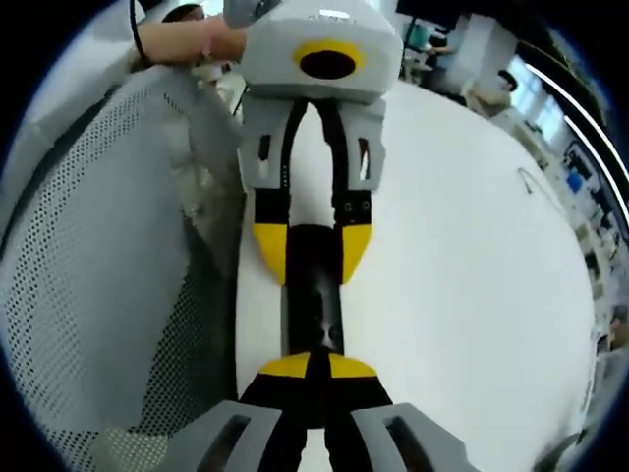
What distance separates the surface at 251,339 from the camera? About 0.133m.
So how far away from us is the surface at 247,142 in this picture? About 0.103m.
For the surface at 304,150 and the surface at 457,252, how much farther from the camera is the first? About 0.046m.
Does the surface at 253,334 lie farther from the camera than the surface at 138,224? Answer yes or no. Yes.
